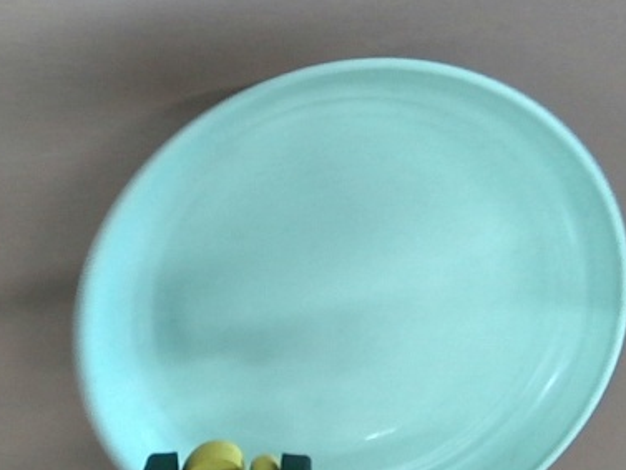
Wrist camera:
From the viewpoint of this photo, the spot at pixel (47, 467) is 26 centimetres away.
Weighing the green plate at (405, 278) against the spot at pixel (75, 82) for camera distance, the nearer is the spot at pixel (75, 82).
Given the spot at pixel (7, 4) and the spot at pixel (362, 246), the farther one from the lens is the spot at pixel (362, 246).
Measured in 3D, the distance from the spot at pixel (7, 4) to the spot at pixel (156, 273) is 10 centimetres.
